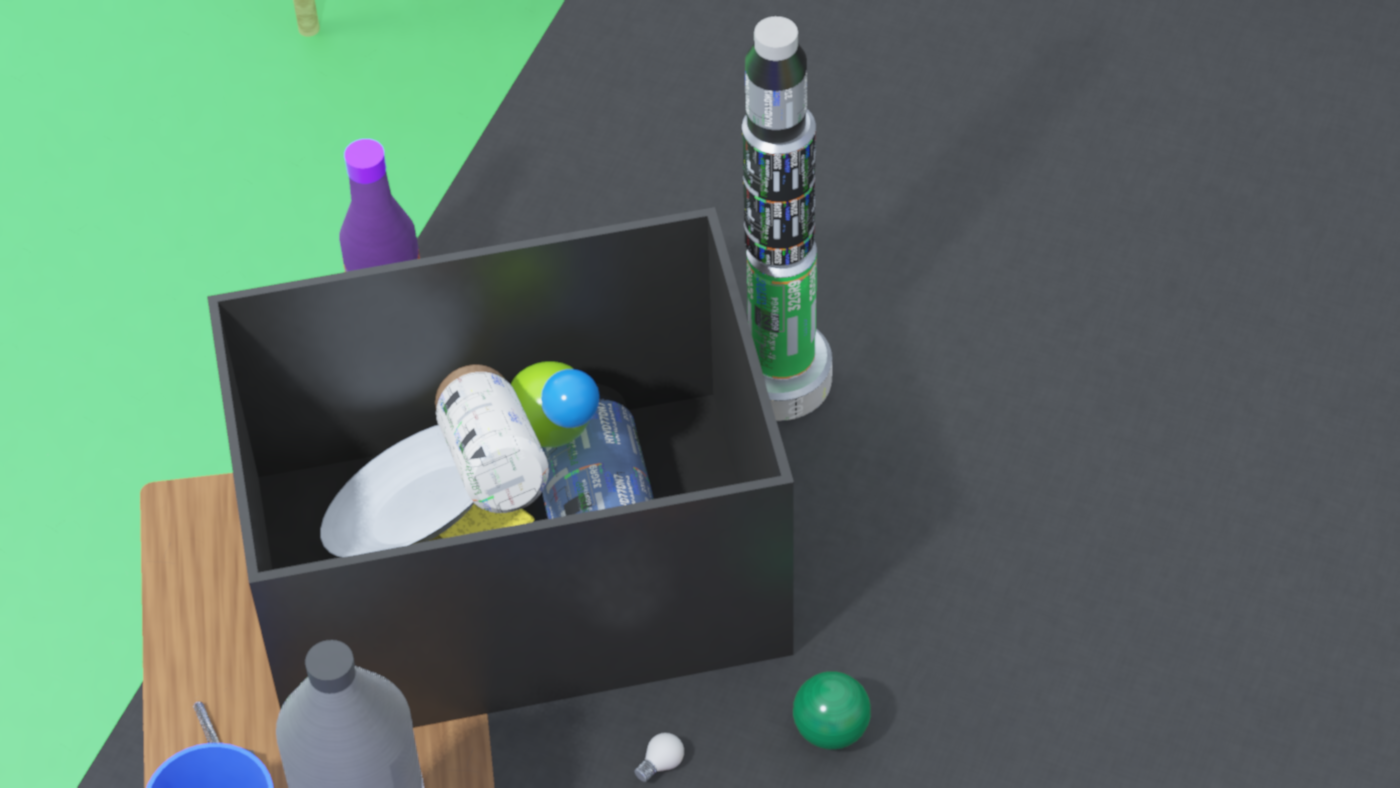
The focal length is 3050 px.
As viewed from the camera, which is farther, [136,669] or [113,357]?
[113,357]

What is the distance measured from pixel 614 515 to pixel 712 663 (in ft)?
0.721

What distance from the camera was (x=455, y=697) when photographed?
2.236 m

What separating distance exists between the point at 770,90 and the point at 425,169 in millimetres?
1768

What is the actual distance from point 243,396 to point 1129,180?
0.775 metres

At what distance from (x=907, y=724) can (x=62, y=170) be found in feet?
6.477

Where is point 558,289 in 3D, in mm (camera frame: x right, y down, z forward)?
(-107, -79, 2296)

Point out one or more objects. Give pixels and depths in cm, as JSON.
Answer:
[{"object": "bottle", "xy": [776, 82], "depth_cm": 214.7}, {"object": "jar", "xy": [490, 440], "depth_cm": 214.9}]

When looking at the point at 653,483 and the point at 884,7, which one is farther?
the point at 884,7

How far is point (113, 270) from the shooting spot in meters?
3.783

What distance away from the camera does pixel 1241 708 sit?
2.251 metres

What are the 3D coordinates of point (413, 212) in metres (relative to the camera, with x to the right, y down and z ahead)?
(-0.360, -0.228, 3.830)

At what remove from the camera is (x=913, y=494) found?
7.798 ft

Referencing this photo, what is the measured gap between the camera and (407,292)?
2262 millimetres

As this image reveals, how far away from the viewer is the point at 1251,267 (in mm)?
2510

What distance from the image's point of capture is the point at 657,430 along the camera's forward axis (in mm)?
2416

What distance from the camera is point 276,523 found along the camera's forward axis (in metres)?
2.369
